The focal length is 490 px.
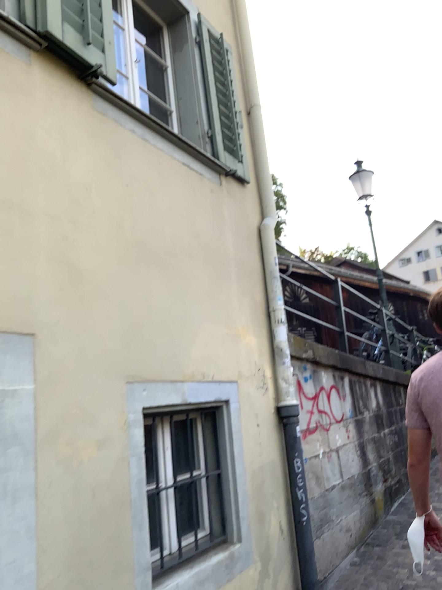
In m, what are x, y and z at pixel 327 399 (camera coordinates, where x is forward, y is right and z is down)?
(4.43, 0.94, 0.94)

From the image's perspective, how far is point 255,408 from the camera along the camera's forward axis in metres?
3.20

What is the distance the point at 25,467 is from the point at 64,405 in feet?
0.88

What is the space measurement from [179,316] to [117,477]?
92 centimetres

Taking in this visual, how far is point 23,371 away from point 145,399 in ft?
2.40

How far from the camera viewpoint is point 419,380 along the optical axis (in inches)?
78.0

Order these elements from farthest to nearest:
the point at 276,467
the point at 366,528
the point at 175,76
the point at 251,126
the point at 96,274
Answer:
1. the point at 366,528
2. the point at 251,126
3. the point at 175,76
4. the point at 276,467
5. the point at 96,274

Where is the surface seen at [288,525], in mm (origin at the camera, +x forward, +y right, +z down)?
(3232, 430, 1515)

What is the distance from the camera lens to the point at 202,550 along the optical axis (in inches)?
104

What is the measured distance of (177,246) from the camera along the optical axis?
111 inches

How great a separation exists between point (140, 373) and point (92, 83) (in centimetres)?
142

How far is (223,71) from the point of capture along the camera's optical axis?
3.73 meters

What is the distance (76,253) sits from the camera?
2.11m

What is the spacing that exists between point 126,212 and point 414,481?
1791mm

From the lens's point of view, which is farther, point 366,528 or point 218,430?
point 366,528

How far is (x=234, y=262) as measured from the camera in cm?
340

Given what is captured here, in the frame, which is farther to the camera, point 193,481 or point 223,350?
point 223,350

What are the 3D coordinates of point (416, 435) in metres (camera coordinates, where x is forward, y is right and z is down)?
(2.01, 0.79, 0.58)

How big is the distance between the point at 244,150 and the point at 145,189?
4.49 ft

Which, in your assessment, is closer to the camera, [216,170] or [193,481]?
[193,481]

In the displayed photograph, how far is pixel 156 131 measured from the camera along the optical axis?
9.26ft

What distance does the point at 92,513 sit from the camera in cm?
192

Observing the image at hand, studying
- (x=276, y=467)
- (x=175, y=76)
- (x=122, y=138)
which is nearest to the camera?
(x=122, y=138)
